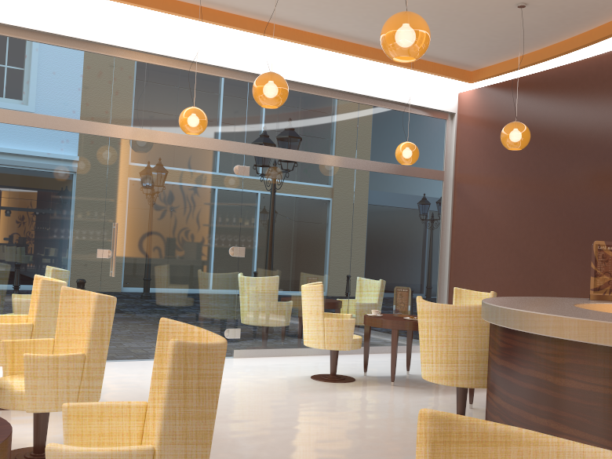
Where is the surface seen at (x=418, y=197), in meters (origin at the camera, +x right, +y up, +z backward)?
(1.61, 0.46, -9.93)

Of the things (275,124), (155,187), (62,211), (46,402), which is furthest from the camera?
(275,124)

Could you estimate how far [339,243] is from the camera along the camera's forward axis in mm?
9268

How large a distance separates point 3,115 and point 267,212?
3.17 metres

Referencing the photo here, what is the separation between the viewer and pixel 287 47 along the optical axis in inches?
343

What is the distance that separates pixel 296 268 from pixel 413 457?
14.9 feet

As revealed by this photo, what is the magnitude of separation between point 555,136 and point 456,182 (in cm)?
187

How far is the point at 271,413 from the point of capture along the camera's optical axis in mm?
5652

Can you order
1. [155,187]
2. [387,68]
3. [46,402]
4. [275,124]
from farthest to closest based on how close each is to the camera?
1. [387,68]
2. [275,124]
3. [155,187]
4. [46,402]

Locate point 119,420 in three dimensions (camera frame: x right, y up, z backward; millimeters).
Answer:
(-745, -766, -2791)

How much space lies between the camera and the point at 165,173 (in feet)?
26.6

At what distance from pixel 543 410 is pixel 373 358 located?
6018 millimetres

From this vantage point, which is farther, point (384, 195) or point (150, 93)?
point (384, 195)

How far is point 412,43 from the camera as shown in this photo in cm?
402

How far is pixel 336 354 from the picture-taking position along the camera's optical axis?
7394 mm

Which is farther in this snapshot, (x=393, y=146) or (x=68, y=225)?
(x=393, y=146)

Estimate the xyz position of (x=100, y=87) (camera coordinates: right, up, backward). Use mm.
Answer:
(-2271, 1566, -7751)

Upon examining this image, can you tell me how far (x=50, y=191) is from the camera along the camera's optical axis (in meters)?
7.49

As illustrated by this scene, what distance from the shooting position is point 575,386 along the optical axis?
9.81ft

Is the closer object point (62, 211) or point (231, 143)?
point (62, 211)

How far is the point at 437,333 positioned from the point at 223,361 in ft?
10.7

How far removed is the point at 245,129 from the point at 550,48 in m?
3.84

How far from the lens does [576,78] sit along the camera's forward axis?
8285mm
